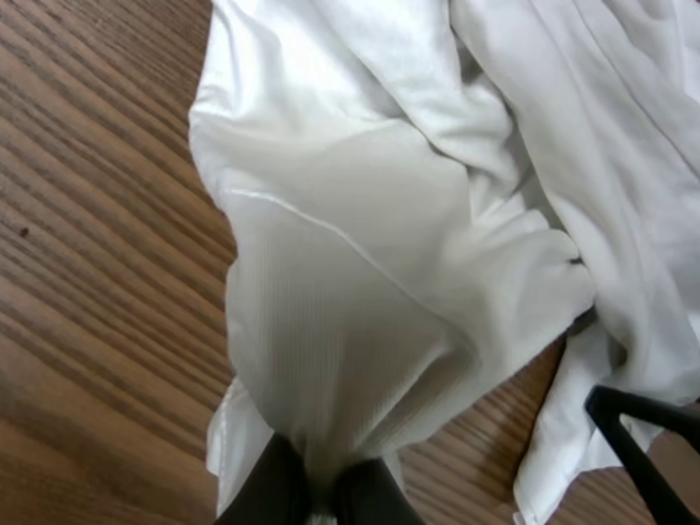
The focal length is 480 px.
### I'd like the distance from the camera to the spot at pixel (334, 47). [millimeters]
175 mm

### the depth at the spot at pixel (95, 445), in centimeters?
18.9 cm

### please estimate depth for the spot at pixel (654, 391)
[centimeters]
22.8 cm

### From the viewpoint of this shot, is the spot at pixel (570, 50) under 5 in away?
no

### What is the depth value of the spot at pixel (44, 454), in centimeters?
18.3 cm

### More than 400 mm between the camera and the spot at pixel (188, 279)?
no

